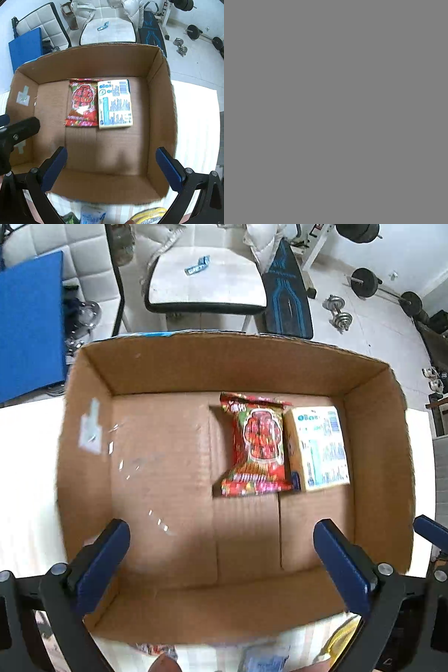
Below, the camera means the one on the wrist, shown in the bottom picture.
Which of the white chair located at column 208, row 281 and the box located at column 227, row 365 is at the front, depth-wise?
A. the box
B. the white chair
A. the box
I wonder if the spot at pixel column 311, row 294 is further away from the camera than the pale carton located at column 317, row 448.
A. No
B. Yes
B. Yes
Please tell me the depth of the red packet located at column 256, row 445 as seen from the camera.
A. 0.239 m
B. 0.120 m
A. 0.239 m
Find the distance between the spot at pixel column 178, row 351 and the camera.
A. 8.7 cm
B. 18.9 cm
B. 18.9 cm
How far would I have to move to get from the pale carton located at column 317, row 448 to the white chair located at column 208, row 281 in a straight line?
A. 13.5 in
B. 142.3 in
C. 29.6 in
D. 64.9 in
C. 29.6 in
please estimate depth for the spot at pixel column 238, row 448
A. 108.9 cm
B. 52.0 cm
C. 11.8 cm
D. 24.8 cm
D. 24.8 cm
